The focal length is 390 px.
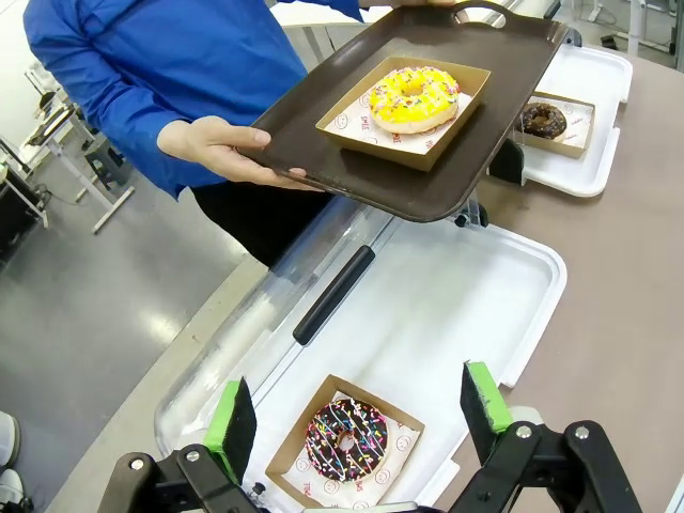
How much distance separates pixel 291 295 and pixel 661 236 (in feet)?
1.646

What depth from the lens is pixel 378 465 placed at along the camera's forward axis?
36.3 cm

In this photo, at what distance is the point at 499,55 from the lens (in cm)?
38.4

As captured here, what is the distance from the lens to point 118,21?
402mm

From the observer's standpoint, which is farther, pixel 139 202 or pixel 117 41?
pixel 139 202

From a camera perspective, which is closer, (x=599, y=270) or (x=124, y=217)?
(x=599, y=270)

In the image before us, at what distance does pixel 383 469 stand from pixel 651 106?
776 mm

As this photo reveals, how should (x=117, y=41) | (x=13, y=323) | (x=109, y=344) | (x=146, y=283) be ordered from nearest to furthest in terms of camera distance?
(x=117, y=41)
(x=109, y=344)
(x=146, y=283)
(x=13, y=323)

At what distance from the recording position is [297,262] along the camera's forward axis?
0.349 m

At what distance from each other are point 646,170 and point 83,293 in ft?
9.688

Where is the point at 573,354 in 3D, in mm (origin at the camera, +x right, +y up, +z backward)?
(268, -106, -383)

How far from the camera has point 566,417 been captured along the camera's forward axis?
34.9 centimetres

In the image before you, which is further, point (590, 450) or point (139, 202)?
point (139, 202)

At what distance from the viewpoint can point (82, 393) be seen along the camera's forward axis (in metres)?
1.798

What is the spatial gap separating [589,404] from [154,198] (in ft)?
9.431

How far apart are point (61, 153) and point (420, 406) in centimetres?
304.8

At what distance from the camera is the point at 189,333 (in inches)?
70.19

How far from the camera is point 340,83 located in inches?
18.07

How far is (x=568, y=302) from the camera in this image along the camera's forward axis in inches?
16.43

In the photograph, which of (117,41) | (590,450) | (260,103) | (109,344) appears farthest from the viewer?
(109,344)

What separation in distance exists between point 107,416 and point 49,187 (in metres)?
3.622

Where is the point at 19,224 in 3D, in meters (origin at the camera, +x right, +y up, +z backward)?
(-3.567, 0.411, -3.216)

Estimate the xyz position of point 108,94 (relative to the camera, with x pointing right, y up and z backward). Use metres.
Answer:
(-0.328, 0.236, -0.441)
